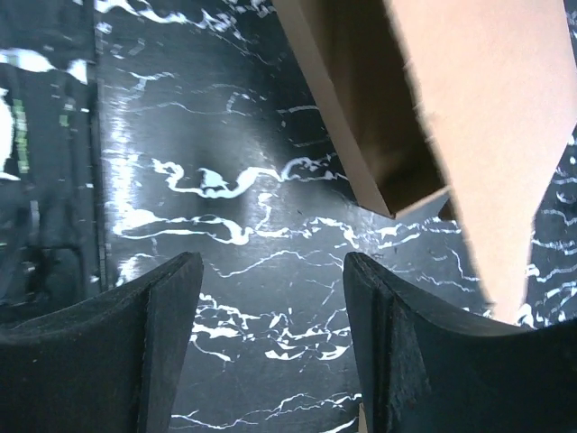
Which is nearer in depth, the surface at <41, 88> or the surface at <392, 144>?
The surface at <41, 88> is in front.

Which is at less depth: the surface at <273, 130> or the surface at <394, 366>?
Closer: the surface at <394, 366>

Estimate the distance between the camera and the surface at <441, 307>. Answer in centimetres.
It's about 8.5 cm away.

What is the depth value of the surface at <113, 301> (centimetres)?
8.9 cm, roughly.

Is the surface at <545, 207> in excess of 20 cm from the lens? Return a boolean.
True

how far apart the surface at <545, 207> and the surface at <392, 144>
Answer in centimetres.
I'd say 19.6 cm.

